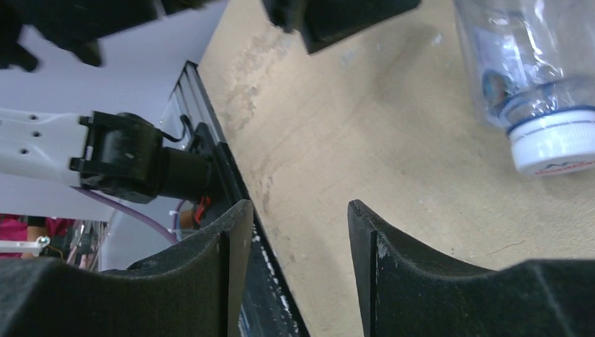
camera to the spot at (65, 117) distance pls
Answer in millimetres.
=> 303 millimetres.
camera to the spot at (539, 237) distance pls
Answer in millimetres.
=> 148 millimetres.
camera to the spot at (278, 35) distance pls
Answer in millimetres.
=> 378 millimetres.
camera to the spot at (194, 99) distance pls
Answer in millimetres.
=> 547 millimetres.
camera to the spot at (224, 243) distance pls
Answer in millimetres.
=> 97 millimetres.
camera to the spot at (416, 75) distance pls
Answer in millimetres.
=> 220 millimetres.
